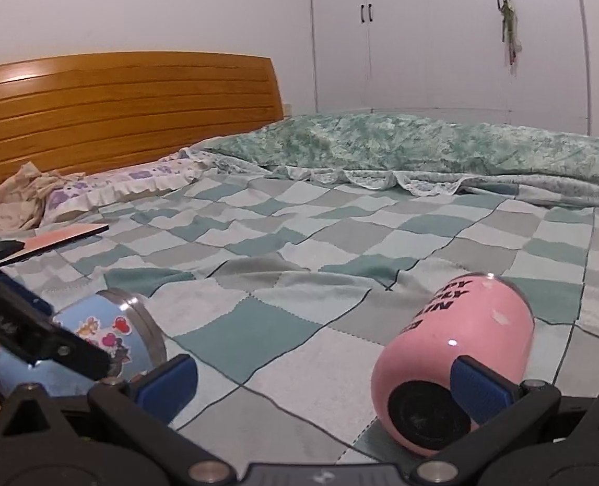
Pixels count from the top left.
How far into the scene is the surface at column 35, row 254, counting from the camera (metres)? Answer in a sentence. That's 0.668 m.
The surface at column 576, row 366 or the surface at column 244, row 33: which one is nearer the camera? Answer in a sentence. The surface at column 576, row 366 is in front.
what depth is the surface at column 203, row 416 at
[metres] Answer in a sentence. It's roughly 0.238 m from the lens.
closer one? the surface at column 186, row 307 / the surface at column 301, row 418
Answer in a sentence. That's the surface at column 301, row 418.
Estimate the true distance between the surface at column 186, row 307 and the surface at column 576, row 366. [metres] Tell me briefly. Straight line: 0.377 m.
